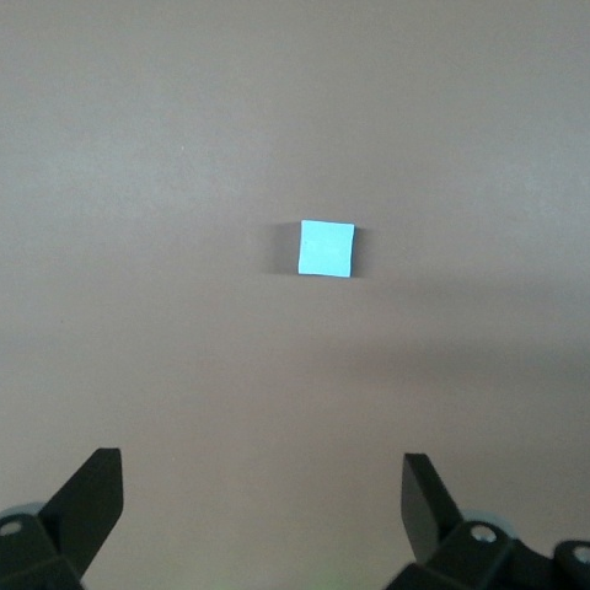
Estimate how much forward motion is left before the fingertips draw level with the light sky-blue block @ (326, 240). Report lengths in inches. around 15.1 inches
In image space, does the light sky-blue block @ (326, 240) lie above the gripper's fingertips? yes
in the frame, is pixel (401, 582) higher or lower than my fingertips lower
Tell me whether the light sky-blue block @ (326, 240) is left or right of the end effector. right
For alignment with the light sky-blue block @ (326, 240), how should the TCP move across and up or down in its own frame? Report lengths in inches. right: 1.9 inches; up: 3.8 inches
